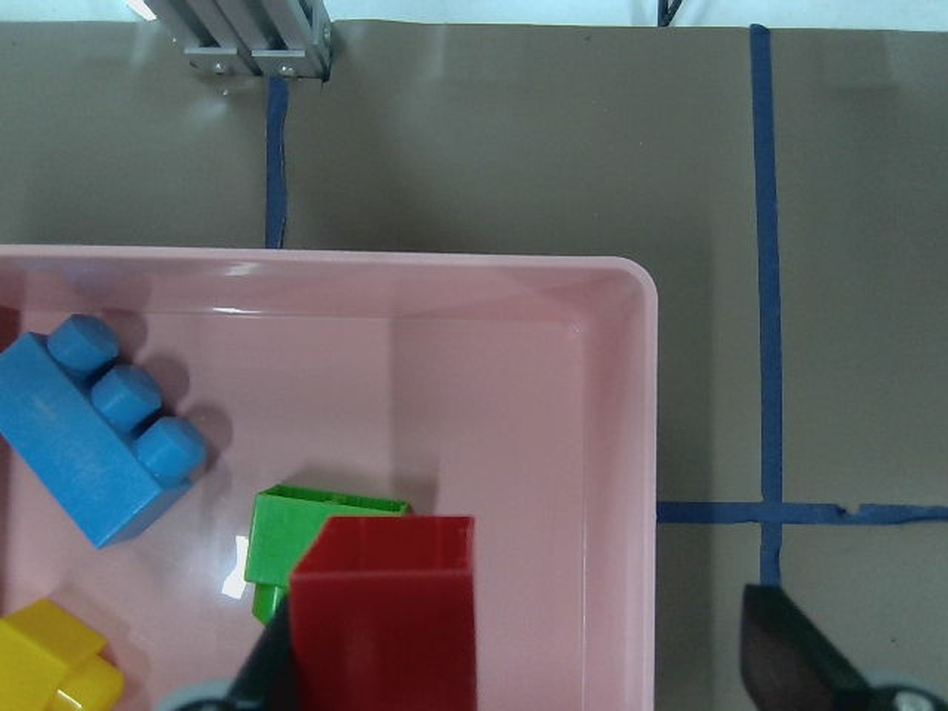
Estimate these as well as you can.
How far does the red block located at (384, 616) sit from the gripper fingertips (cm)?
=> 5.0cm.
